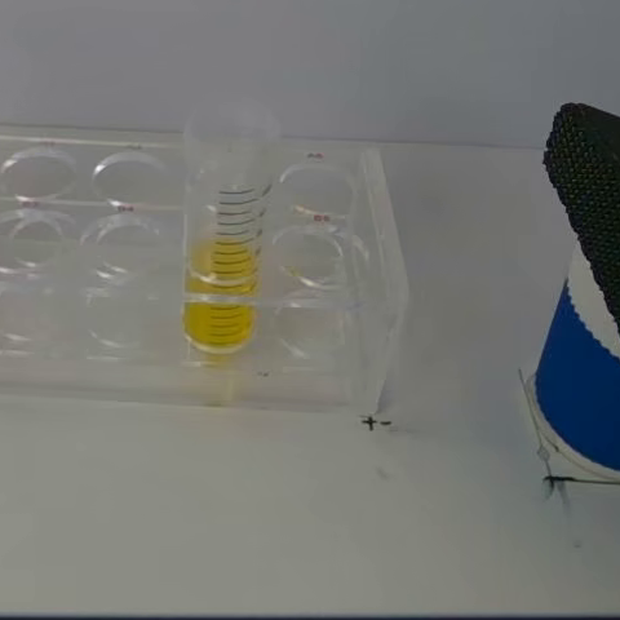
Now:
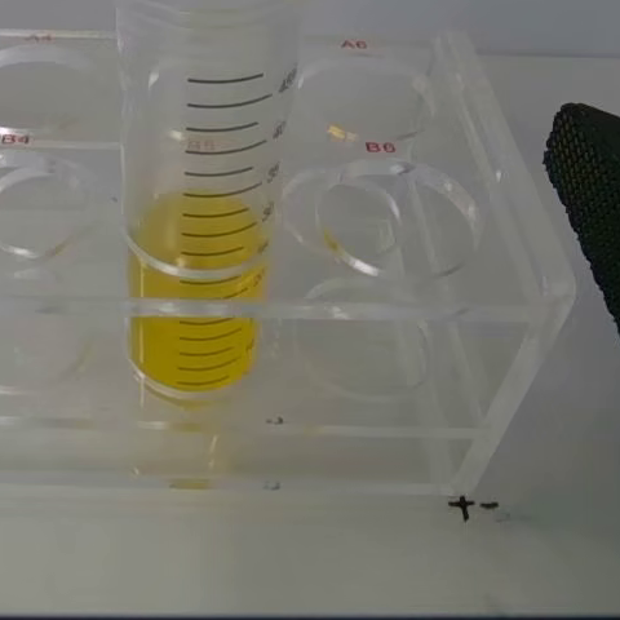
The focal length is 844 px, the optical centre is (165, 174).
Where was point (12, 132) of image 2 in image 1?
[122, 204]
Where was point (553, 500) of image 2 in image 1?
[422, 421]
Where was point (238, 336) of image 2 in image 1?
[242, 316]
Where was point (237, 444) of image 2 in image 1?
[241, 383]
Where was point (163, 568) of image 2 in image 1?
[197, 446]
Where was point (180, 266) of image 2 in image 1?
[211, 278]
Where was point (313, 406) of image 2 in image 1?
[286, 363]
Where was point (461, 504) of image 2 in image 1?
[369, 421]
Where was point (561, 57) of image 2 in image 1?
[478, 145]
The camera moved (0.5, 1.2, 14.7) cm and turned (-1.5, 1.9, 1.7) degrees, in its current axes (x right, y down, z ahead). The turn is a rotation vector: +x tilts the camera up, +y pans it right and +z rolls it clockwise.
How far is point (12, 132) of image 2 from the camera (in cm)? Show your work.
Same point in image 1: (122, 204)
Lens distortion: small
With the camera's turn undone = (122, 204) rotated by (1.5, -1.9, -1.7) degrees = (95, 184)
Parallax in x = 95 − 12 = 83 px
Pixels from centre = 95 − 165 = -70 px
Depth = (focal length × move right − pixels from centre × move ahead) ÷ parallax = (844 × 0.5 − (-70) × 14.7) ÷ 83 = (422 − (-1029)) ÷ 83 = 1451 ÷ 83 = 17.5 cm
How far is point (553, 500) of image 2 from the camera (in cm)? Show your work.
Same point in image 1: (422, 421)
Lens distortion: small
With the camera's turn undone = (422, 421) rotated by (1.5, -1.9, -1.7) degrees = (397, 388)
Parallax in x = 397 − 553 = -156 px
Pixels from centre = 397 − 165 = 232 px
Depth = (focal length × move right − pixels from centre × move ahead) ÷ parallax = (844 × 0.5 − 232 × 14.7) ÷ (-156) = (422 − 3410.4) ÷ (-156) = -2988.4 ÷ (-156) = 19.2 cm
